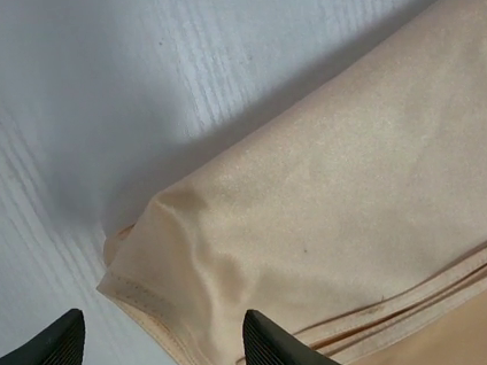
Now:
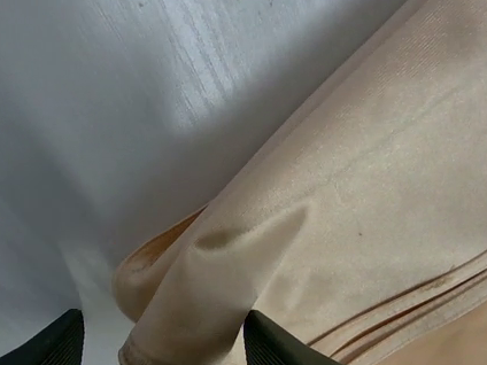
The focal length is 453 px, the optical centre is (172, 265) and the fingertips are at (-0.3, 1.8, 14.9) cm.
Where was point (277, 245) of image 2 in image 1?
[231, 242]
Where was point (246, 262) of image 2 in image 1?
[204, 248]
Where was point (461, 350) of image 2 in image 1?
out of view
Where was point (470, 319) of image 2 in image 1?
[398, 349]
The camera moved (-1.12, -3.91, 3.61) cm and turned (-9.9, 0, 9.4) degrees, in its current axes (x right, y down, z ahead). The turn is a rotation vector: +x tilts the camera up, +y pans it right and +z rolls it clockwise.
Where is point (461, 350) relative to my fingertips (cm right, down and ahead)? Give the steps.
In image 1: out of view, so can't triangulate
Depth ~ 19.1 cm
Right of the camera ~ 12.4 cm
Down from the camera ~ 3.7 cm
From the fingertips = (right, down, depth) - fingertips = (12.4, 3.7, 19.1) - (-0.3, 1.8, 14.9) = (12.7, 1.9, 4.2) cm
Would closing now pinch that exact spot? no
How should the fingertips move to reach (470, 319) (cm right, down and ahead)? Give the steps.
In image 1: (398, 349)
Lens distortion: small
Corrected for the turn = (398, 349) rotated by (9.9, 0, -9.4) degrees = (400, 233)
Disparity in y = 233 - 319 = -86 px
Pixels from centre = 233 - 265 = -32 px
Depth = (focal length * move down - pixels from centre * move ahead) / disparity = (453 * (-3.91) - (-32) * 3.61) / (-86) = (-1771.23 - (-115.52)) / (-86) = -1655.71 / (-86) = 19.3 cm
Right of the camera ~ 12.9 cm
Down from the camera ~ 2.3 cm
From the fingertips = (right, down, depth) - fingertips = (12.9, 2.3, 19.3) - (-0.3, 1.8, 14.9) = (13.2, 0.5, 4.4) cm
Would closing now pinch that exact spot? no
